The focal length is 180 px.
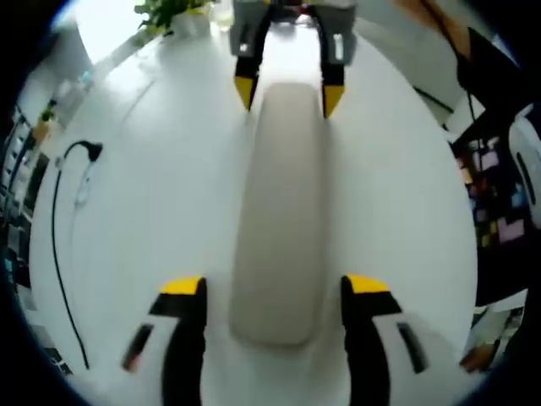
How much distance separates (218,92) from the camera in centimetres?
20.1

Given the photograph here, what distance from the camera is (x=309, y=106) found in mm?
159

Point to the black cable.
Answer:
(57, 255)

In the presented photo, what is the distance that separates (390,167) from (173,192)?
0.22 metres

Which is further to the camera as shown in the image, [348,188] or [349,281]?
[348,188]

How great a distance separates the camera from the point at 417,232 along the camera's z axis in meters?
0.13

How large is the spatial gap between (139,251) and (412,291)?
25.1 centimetres

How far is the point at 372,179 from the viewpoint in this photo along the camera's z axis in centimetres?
14.9

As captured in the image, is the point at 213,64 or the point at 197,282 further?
the point at 213,64

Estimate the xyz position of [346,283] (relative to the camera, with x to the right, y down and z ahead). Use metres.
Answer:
(0.045, 0.053, 0.098)

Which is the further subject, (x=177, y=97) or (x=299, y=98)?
(x=177, y=97)

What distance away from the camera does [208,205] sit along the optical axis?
0.14 meters

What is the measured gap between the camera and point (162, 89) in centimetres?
22.2

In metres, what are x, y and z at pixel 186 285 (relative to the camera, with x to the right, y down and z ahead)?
(-0.055, 0.052, 0.090)

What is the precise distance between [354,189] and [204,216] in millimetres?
130

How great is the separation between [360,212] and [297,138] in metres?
0.08

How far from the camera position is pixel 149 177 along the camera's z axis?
0.497ft

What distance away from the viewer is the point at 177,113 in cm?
18.8

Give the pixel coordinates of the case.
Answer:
[281,211]
